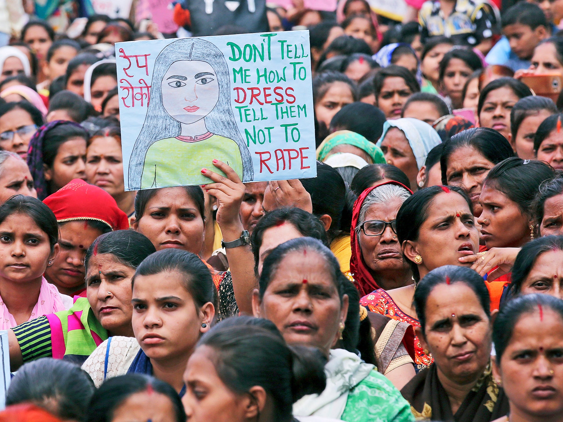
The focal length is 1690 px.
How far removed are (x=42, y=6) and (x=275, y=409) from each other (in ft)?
63.3

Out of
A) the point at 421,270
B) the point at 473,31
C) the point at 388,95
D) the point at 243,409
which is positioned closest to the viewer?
the point at 243,409

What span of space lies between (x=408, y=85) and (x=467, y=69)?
1397mm

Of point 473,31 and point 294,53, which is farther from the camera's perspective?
point 473,31

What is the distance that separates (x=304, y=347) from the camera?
5.81 meters

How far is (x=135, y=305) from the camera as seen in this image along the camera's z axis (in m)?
7.14

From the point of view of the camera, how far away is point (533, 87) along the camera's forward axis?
15.2 m

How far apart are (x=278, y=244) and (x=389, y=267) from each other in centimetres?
160

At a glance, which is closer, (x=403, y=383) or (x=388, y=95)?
(x=403, y=383)

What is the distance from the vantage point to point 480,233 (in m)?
9.40

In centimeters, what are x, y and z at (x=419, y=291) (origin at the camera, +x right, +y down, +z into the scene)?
(58, 34, 713)

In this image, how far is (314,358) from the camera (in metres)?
5.68

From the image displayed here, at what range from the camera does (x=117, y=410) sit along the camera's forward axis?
5.25m

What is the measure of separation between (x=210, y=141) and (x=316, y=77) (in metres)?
7.32

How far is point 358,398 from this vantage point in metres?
6.13

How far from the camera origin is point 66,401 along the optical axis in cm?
567

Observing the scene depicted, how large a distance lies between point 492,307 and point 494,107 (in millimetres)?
6306

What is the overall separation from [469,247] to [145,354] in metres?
1.90

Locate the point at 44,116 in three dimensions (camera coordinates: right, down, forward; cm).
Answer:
(-227, -91, 1618)

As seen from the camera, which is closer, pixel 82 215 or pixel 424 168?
pixel 82 215

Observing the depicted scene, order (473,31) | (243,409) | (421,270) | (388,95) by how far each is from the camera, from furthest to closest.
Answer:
(473,31) → (388,95) → (421,270) → (243,409)

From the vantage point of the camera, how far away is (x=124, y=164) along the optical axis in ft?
26.6

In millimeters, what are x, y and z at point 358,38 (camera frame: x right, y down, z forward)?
(899, -2022, 19794)
